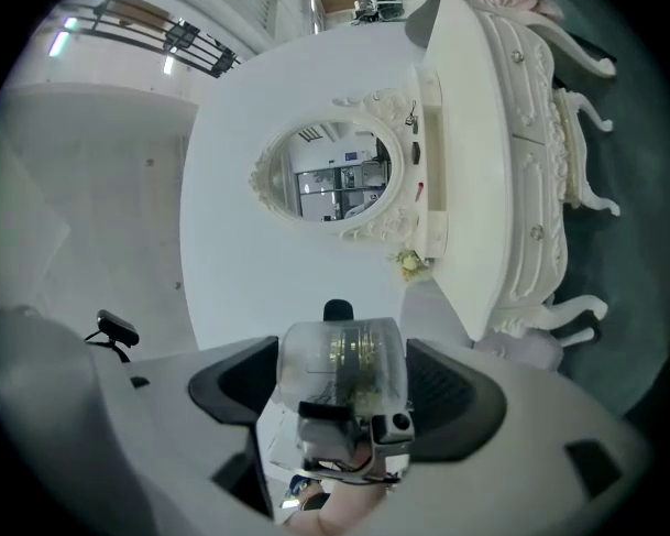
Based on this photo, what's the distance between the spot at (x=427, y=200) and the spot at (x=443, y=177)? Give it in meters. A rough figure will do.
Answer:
Close to 0.13 metres.
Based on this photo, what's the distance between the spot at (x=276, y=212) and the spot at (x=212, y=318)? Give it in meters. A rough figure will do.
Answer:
Close to 1.34 metres.
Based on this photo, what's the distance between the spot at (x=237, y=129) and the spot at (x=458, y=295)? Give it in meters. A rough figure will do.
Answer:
Close to 1.23 metres.
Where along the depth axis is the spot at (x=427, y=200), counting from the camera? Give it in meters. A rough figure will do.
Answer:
Roughly 0.49 metres from the viewpoint.
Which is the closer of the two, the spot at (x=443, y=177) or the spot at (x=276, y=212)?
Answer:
the spot at (x=443, y=177)
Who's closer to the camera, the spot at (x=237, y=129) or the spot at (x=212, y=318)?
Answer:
The spot at (x=237, y=129) is closest.
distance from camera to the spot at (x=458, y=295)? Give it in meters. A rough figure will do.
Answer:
It's 0.44 metres away.
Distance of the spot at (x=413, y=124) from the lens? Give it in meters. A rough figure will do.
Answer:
0.45 metres from the camera.
